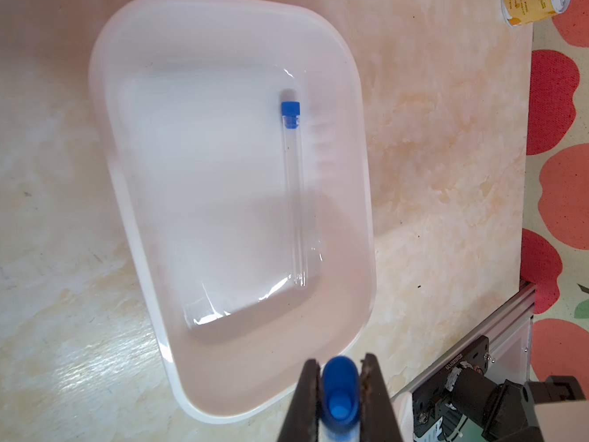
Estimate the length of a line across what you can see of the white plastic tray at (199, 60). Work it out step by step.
Physical size ≈ 16.1 cm
Edge pixels: (124, 225), (366, 163)
Size in pixels = √((366 − 124)² + (225 − 163)²) = 250 px
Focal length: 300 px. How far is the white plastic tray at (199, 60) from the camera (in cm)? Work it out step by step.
Depth = focal length × physical size / size in pixels = 300 × 16.1 / 250 = 19.3 cm
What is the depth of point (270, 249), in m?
0.266
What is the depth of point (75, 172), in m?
0.184
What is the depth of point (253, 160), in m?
0.246
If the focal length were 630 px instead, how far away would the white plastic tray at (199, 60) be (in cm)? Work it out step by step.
Depth = focal length × physical size / size in pixels = 630 × 16.1 / 250 = 40.6 cm
